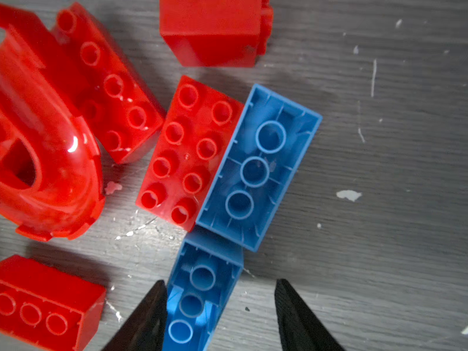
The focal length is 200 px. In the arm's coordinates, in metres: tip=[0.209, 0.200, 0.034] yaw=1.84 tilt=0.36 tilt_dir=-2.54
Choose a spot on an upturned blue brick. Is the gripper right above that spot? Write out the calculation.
Upturned blue brick: at (198, 304)
Spot straight below the gripper: (228, 284)
Offset right in the picture ≈ -0.016 m
Offset up in the picture ≈ -0.013 m
Picture right, in the arm's axes = (cos(yaw), sin(yaw)) = (cos(1.84), sin(1.84)) = (-0.266, 0.964)
Picture up, in the arm's axes = (-sin(yaw), cos(yaw)) = (-0.964, -0.266)
Move = offset right × picture right + offset up × picture up = -0.016 × (-0.266, 0.964) + (-0.013) × (-0.964, -0.266) = (0.017, -0.012) m
Target = tip + move = (0.209, 0.200) + (0.017, -0.012) = (0.226, 0.188) m
Length of the move = √(0.017² + (-0.012)²) = 0.021 m
Lined up (within 0.02 m)? 0.021 ≥ 0.02, so no
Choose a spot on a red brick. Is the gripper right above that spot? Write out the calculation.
Red brick: at (187, 152)
Spot straight below the gripper: (228, 284)
Offset right in the picture ≈ -0.019 m
Offset up in the picture ≈ 0.061 m
Picture right, in the arm's axes = (cos(yaw), sin(yaw)) = (cos(1.84), sin(1.84)) = (-0.266, 0.964)
Picture up, in the arm's axes = (-sin(yaw), cos(yaw)) = (-0.964, -0.266)
Move = offset right × picture right + offset up × picture up = -0.019 × (-0.266, 0.964) + 0.061 × (-0.964, -0.266) = (-0.054, -0.035) m
Target = tip + move = (0.209, 0.200) + (-0.054, -0.035) = (0.155, 0.165) m
Length of the move = √((-0.054)² + (-0.035)²) = 0.064 m
Lined up (within 0.02 m)? 0.064 ≥ 0.02, so no
